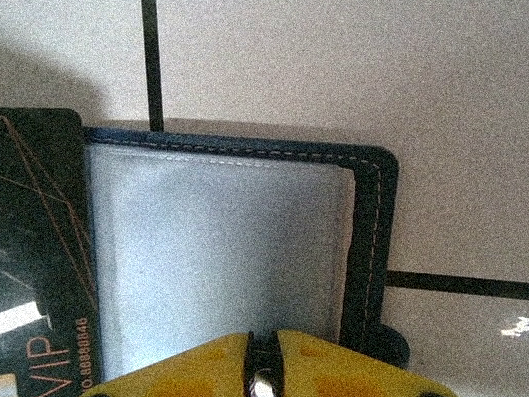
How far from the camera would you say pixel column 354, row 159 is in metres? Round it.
About 0.09 m
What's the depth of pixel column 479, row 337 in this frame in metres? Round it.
About 0.09 m
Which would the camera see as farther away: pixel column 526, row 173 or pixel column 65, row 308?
Pixel column 65, row 308
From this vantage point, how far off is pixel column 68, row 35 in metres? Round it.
About 0.10 m
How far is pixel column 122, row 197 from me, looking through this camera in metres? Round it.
About 0.10 m
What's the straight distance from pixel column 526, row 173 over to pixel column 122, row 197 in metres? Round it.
About 0.09 m
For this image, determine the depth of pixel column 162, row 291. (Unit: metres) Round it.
About 0.10 m
